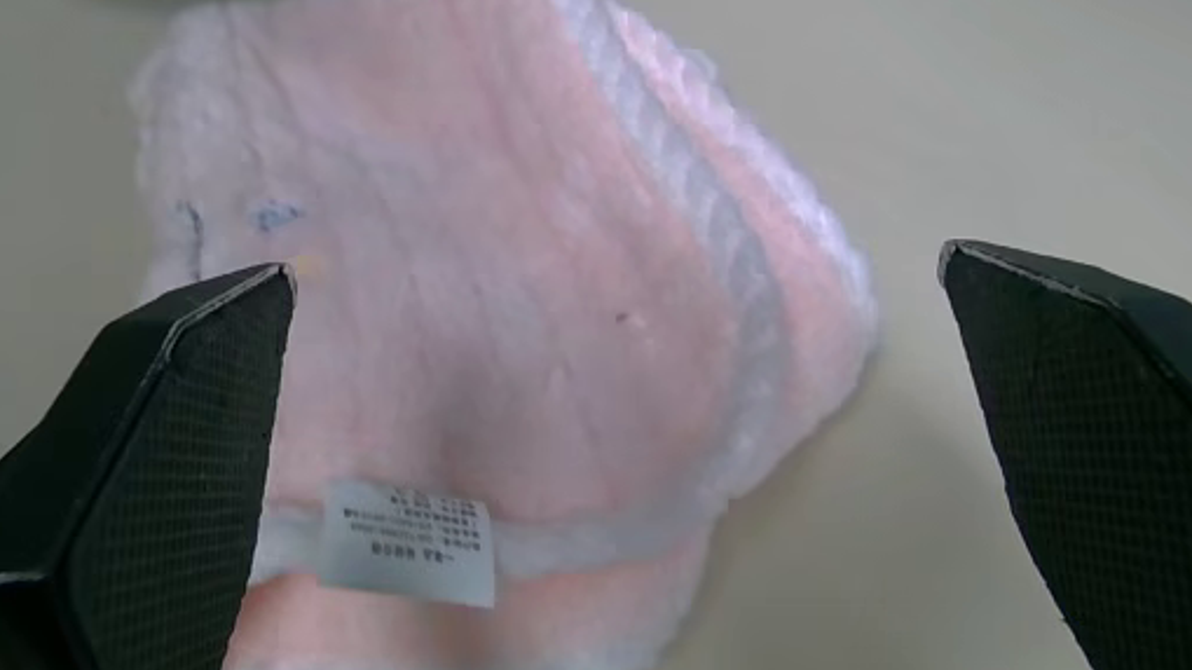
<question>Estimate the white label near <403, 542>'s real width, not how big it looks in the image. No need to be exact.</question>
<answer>The breadth of the white label near <403, 542> is about 2cm.</answer>
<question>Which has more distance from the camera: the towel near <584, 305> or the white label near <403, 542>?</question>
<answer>When the white label near <403, 542> and the towel near <584, 305> are compared by camera distance, the farther is the towel.</answer>
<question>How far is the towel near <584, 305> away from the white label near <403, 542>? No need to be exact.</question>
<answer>Between the towel near <584, 305> and the white label near <403, 542>, the distance is 7cm.</answer>
